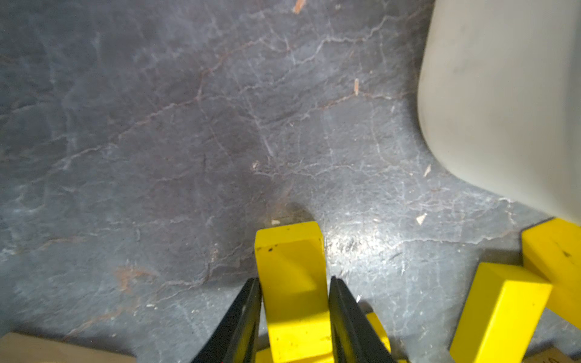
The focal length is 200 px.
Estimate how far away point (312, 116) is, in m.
0.09
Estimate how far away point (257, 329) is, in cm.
8.8
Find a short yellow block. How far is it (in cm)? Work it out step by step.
Location: (289, 247)
Edges: (263, 297), (326, 287)
Size in the image = sqrt((326 - 263)^2 + (297 - 287)^2) = 64 px
True size: about 2.8 cm
Depth = focal length * true size / size in the image = 200 * 2.8 / 64 = 8.8 cm
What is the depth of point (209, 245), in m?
0.10
